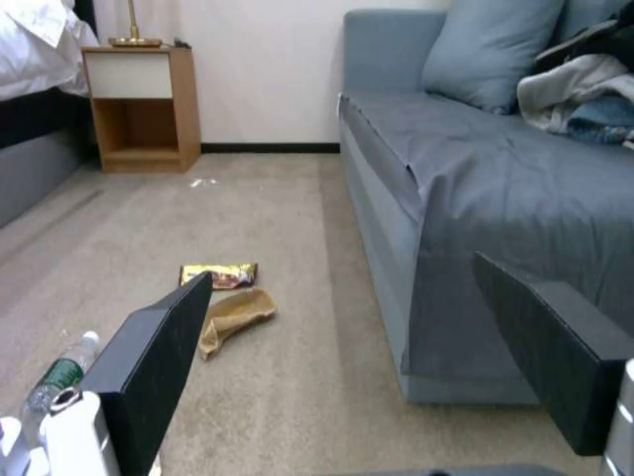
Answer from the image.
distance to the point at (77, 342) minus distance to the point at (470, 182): 19.3 centimeters.
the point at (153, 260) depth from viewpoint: 97.8 centimeters.
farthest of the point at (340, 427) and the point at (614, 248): The point at (340, 427).
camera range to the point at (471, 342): 46.7 centimeters.
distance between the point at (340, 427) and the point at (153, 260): 70.5 centimeters.
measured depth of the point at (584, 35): 83.9 centimeters.
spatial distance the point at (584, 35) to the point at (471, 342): 78.6 centimeters.
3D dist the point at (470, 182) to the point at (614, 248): 20.2 centimeters.
